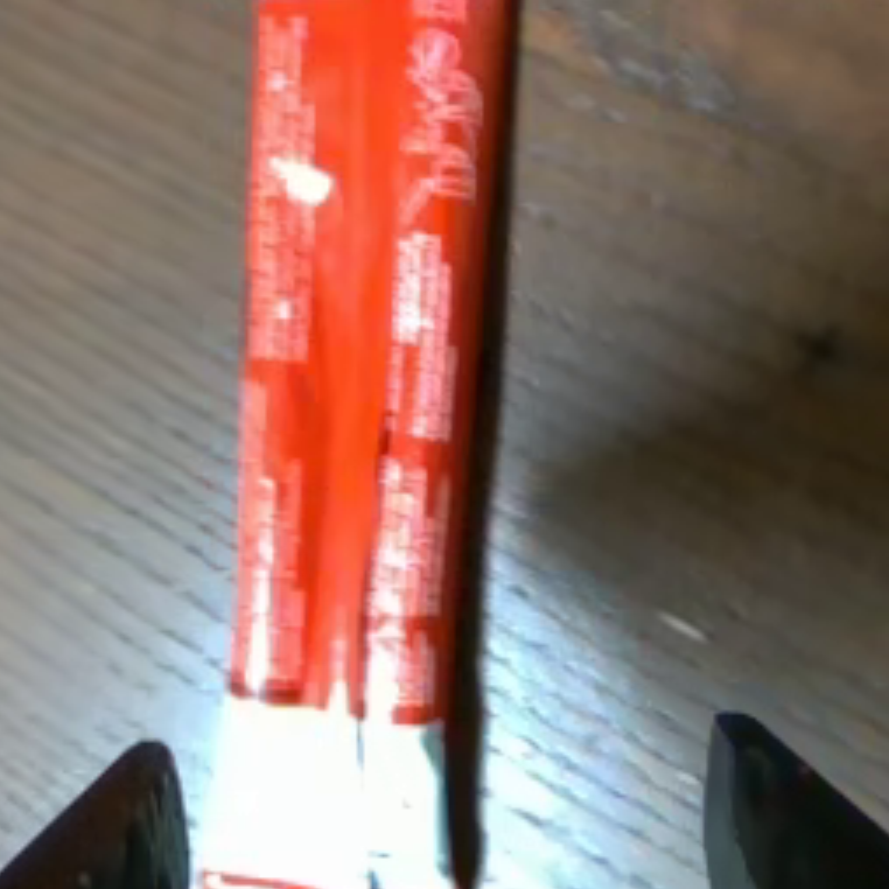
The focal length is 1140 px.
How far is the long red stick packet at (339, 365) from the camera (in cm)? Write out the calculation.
True span ≈ 2.7 cm
Edge pixels: (248, 360), (475, 373)
Span in pixels = √((475 − 248)² + (373 − 360)²) = 227 px
Distance from the camera = focal length × true span ÷ span in pixels = 1140 × 2.7 ÷ 227 = 13.6 cm
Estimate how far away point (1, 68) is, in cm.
15.5
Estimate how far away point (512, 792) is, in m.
0.139
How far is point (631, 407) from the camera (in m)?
0.132
